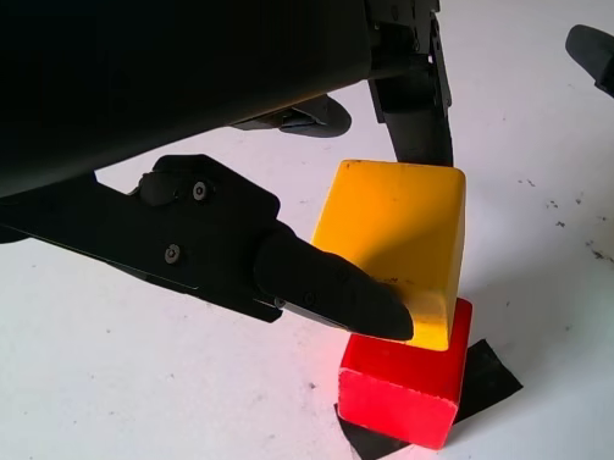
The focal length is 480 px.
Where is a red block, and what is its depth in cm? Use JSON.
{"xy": [399, 391], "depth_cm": 17.7}
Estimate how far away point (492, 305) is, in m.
0.251
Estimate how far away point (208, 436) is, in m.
0.206
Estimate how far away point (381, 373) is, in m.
0.178
